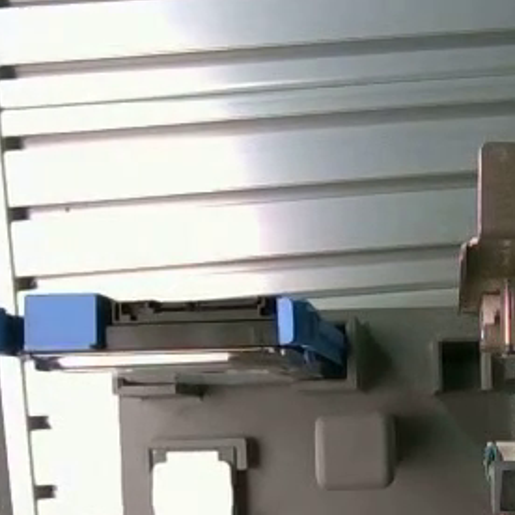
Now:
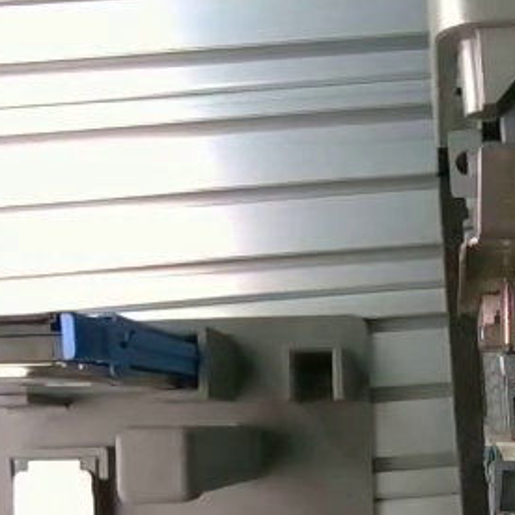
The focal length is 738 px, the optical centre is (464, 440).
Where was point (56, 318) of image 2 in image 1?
[268, 302]
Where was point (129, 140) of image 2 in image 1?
[262, 131]
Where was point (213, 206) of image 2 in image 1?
[347, 197]
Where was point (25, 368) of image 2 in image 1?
[229, 353]
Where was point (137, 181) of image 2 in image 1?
[270, 172]
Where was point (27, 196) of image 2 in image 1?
[159, 187]
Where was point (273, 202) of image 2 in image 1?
[407, 193]
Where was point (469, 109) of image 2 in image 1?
out of view
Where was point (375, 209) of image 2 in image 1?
hidden
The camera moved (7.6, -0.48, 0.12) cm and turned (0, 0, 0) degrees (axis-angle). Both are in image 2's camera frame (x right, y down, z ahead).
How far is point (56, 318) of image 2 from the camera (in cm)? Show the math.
Same point in image 1: (268, 302)
Lens distortion: small
Without the rotation = (268, 302) rotated by (0, 0, 0) degrees = (268, 302)
Shift in x = 268 - 56 = 212 px
Pixels from centre = 268 - 464 = -196 px
Depth = (focal length · move right - pixels from centre · move ahead) / shift = (738 · 7.6 - (-196) · 0.12) / 212 = (5608.8 - (-23.52)) / 212 = 5632.32 / 212 = 26.6 cm
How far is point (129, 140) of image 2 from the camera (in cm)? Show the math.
Same point in image 1: (262, 131)
Lens distortion: small
Without the rotation = (262, 131) rotated by (0, 0, 0) degrees = (262, 131)
Shift in x = 262 - 129 = 133 px
Pixels from centre = 262 - 464 = -202 px
Depth = (focal length · move right - pixels from centre · move ahead) / shift = (738 · 7.6 - (-202) · 0.12) / 133 = (5608.8 - (-24.24)) / 133 = 5633.04 / 133 = 42.4 cm
